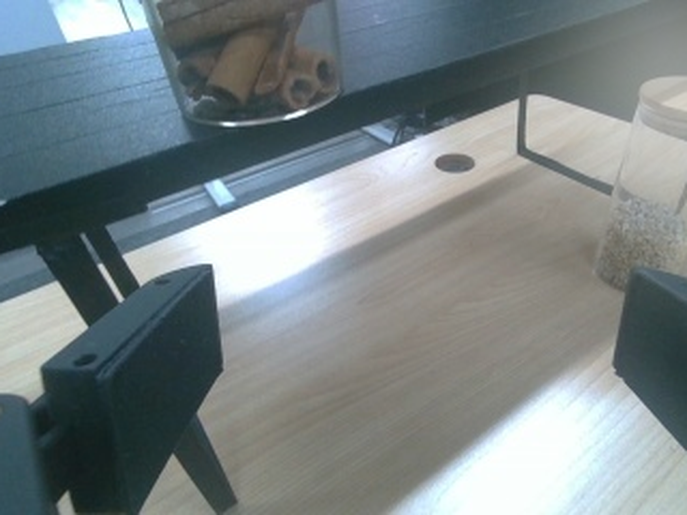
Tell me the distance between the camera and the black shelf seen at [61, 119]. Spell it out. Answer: one hundred eighty-five millimetres
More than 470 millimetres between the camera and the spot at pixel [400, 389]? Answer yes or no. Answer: no
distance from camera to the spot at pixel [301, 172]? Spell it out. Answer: one thousand nine hundred fifty-five millimetres
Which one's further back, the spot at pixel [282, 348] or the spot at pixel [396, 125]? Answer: the spot at pixel [396, 125]
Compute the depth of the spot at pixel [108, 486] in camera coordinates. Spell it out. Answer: sixty-five millimetres
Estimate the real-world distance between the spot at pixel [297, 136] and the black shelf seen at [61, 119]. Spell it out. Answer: ninety-two millimetres
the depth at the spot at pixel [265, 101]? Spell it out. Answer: one hundred fifty-seven millimetres
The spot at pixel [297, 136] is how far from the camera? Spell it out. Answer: one hundred seventy-five millimetres
